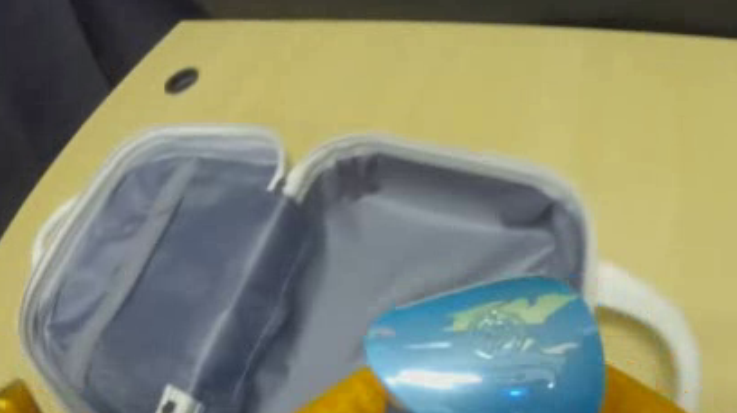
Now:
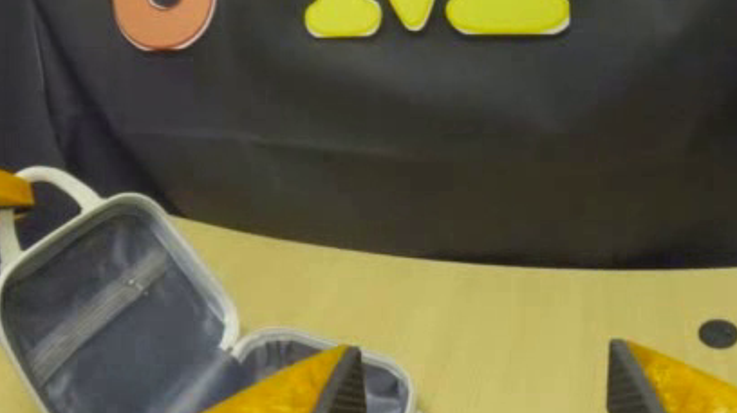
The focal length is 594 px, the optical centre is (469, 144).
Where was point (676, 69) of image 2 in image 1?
out of view
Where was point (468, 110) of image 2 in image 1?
out of view
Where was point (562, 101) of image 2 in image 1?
out of view
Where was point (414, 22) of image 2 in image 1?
out of view
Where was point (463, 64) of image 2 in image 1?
out of view
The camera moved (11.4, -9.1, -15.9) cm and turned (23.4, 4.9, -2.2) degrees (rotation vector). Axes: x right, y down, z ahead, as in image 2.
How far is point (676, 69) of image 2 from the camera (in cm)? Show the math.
In image 1: out of view, so can't triangulate
Estimated depth ≈ 68.9 cm
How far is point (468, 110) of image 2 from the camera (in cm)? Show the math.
In image 1: out of view, so can't triangulate
Estimated depth ≈ 77.5 cm
